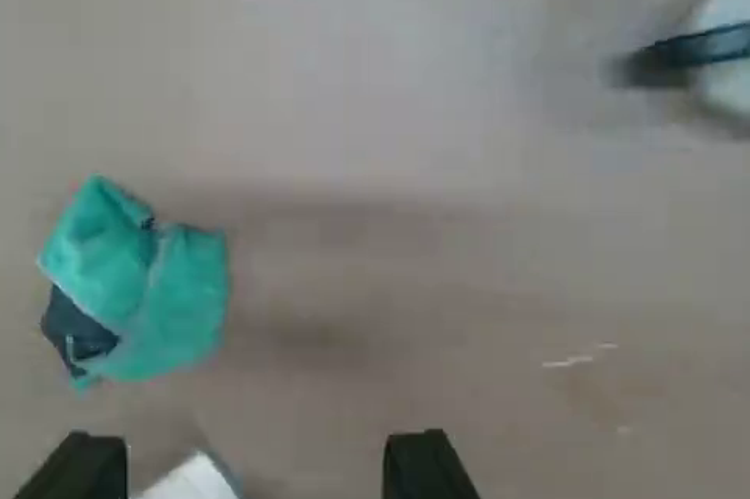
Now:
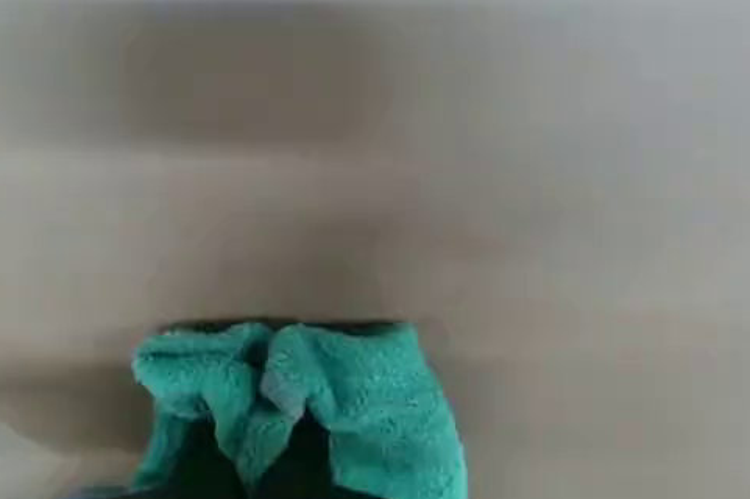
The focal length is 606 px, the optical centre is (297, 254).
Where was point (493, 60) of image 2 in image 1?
[673, 207]
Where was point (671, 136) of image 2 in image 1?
[747, 239]
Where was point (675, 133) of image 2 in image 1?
[749, 238]
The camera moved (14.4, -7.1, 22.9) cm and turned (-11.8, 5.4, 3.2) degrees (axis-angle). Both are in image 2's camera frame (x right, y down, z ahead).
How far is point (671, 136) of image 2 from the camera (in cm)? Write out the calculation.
In image 1: (747, 239)
Lens distortion: small
With the camera's turn undone = (747, 239) rotated by (11.8, -5.4, -3.2) degrees = (671, 94)
Disparity in y = 94 - 136 = -42 px
Pixels from centre = 94 - 254 = -160 px
Depth = (focal length * move down - pixels from centre * move ahead) / disparity = (606 * (-7.1) - (-160) * 22.9) / (-42) = (-4302.6 - (-3664)) / (-42) = -638.6 / (-42) = 15.2 cm
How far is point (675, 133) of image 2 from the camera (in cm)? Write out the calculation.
In image 1: (749, 238)
Lens distortion: small
With the camera's turn undone = (749, 238) rotated by (11.8, -5.4, -3.2) degrees = (673, 92)
Disparity in y = 92 - 133 = -41 px
Pixels from centre = 92 - 254 = -162 px
Depth = (focal length * move down - pixels from centre * move ahead) / disparity = (606 * (-7.1) - (-162) * 22.9) / (-41) = (-4302.6 - (-3709.8)) / (-41) = -592.8 / (-41) = 14.5 cm
